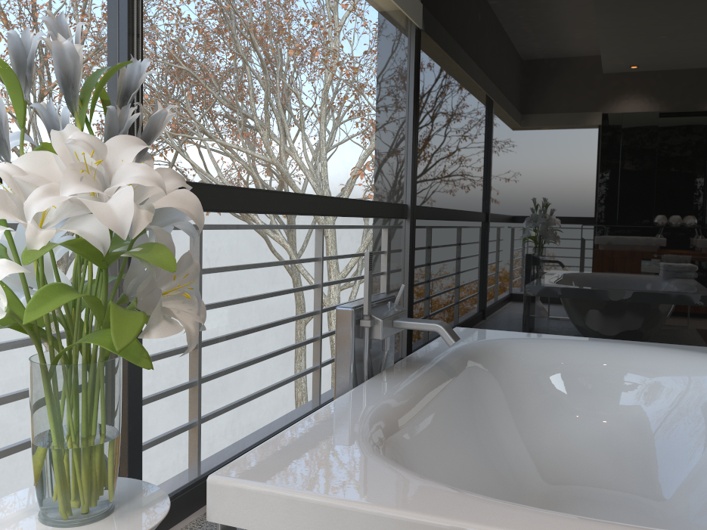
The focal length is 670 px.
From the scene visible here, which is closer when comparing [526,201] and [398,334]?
[526,201]

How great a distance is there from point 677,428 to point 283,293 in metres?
3.16

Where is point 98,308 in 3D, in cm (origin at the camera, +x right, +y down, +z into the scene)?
(-39, 7, 103)

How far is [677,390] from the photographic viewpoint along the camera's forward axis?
2470 millimetres

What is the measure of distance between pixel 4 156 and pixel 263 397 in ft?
8.75

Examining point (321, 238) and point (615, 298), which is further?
point (321, 238)

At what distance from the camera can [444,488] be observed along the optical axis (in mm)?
1178

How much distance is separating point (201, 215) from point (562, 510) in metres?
1.74

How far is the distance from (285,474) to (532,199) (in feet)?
10.2

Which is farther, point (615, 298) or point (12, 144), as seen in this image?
point (615, 298)

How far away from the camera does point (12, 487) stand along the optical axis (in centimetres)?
249

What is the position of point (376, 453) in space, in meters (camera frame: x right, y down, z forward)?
(0.05, 0.38, 1.36)

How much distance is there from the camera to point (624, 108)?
3.79 m

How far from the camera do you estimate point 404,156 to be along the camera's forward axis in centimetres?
755

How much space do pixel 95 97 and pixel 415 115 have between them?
337 centimetres

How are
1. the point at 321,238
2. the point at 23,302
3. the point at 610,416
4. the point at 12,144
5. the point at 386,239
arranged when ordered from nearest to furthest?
the point at 12,144
the point at 23,302
the point at 610,416
the point at 321,238
the point at 386,239

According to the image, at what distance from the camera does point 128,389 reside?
1856mm

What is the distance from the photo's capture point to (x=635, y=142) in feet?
12.4

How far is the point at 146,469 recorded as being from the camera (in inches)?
109

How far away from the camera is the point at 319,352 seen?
547 cm

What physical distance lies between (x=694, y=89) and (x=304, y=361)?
1458 cm

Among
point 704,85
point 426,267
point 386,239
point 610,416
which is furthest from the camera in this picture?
point 386,239

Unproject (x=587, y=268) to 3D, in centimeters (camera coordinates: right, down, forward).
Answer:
(137, 2, 391)
